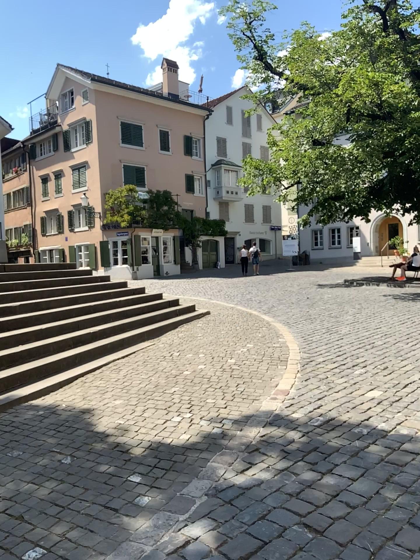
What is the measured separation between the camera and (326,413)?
418 centimetres

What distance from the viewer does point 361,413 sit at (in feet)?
13.6

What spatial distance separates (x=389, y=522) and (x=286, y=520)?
21.6 inches

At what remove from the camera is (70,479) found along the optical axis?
123 inches

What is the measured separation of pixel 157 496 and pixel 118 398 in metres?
1.90

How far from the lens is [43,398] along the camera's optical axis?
468cm

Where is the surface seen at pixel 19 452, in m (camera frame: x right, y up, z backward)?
(-1.43, -1.31, -3.51)

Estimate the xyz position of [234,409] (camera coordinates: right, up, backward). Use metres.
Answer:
(0.22, -1.22, -4.38)

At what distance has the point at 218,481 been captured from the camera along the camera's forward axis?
10.0ft

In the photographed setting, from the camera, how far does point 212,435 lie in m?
3.81

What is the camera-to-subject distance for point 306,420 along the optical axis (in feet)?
13.3

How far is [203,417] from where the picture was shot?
165 inches

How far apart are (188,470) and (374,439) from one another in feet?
4.71

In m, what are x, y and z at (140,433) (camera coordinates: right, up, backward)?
(-0.59, -1.28, -3.87)

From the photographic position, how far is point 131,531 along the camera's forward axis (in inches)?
101
